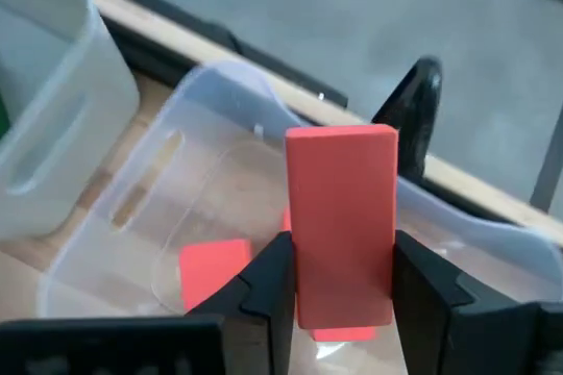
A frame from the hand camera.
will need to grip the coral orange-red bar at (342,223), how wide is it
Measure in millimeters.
Probably around 28 millimeters.
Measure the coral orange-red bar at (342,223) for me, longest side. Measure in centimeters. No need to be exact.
My estimate is 6 centimeters.
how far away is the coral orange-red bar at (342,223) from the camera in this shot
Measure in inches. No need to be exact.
The camera is 4 inches from the coral orange-red bar at (342,223).
